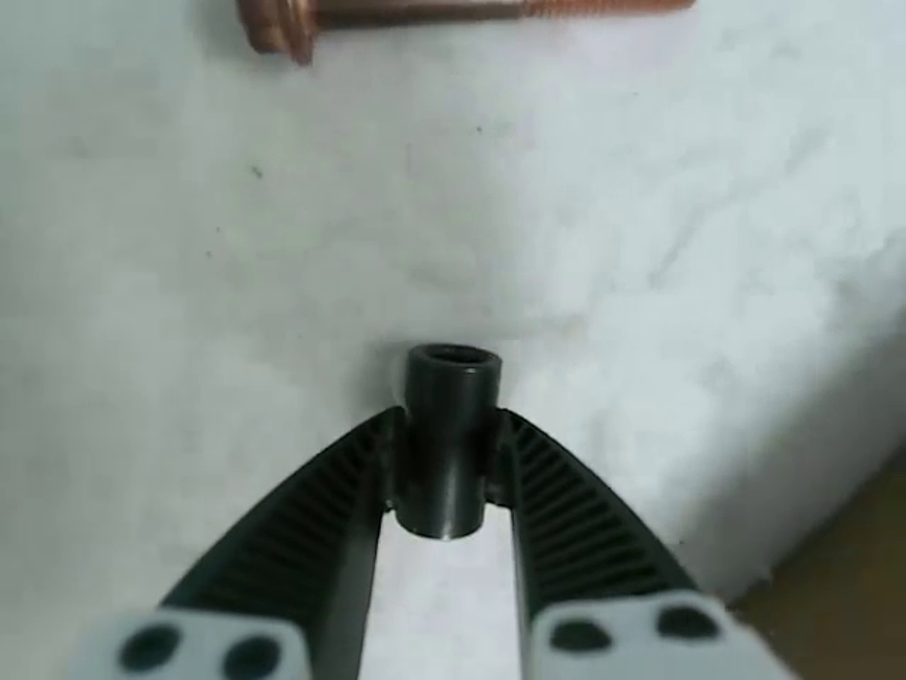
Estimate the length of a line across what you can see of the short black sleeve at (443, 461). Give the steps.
Physical size ≈ 3.9 cm
Endpoints: (431, 537), (462, 345)
Size in the image = √((462 − 431)² + (537 − 345)²) = 194 px
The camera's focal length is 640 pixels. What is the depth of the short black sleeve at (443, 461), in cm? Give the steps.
Depth = focal length × physical size ÷ size in the image = 640 × 3.9 ÷ 194 = 12.9 cm
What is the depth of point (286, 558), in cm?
8.6
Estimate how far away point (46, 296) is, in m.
0.136
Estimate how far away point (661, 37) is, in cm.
12.8
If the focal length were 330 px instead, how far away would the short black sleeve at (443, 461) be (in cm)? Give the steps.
Depth = focal length × physical size ÷ size in the image = 330 × 3.9 ÷ 194 = 6.6 cm
